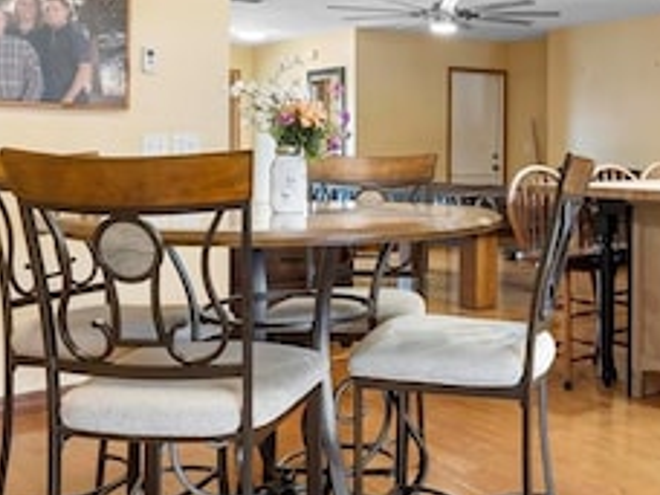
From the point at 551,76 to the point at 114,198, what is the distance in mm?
8110

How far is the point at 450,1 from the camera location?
20.2 ft

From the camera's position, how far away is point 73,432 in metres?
1.77

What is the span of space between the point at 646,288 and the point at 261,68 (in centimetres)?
797

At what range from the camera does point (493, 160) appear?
9.83m

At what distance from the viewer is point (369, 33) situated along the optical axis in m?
8.92

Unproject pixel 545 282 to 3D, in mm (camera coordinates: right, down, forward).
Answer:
(507, 80, 1964)

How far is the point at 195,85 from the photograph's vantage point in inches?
162

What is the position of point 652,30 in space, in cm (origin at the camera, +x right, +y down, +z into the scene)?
(303, -204, 758)

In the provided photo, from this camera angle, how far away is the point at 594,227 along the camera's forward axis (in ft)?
13.1

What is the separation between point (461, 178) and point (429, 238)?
25.8 feet

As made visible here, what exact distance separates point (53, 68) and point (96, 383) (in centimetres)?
229

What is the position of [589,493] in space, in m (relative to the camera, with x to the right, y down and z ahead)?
(0.81, 0.76, 2.63)

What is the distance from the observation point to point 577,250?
4.24m

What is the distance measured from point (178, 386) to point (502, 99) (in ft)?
28.0

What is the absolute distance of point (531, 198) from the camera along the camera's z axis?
169 inches

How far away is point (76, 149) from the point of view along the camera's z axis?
388 cm
